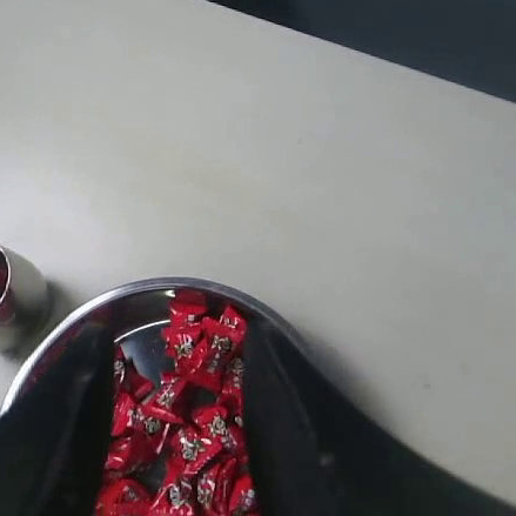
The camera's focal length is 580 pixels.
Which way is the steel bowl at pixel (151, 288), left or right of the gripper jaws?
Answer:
Left.
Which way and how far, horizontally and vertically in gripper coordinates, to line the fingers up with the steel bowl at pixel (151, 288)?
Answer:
Left by 1.9 cm, then down by 12.6 cm.
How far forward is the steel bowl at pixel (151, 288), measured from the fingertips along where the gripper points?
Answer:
26.7 cm.
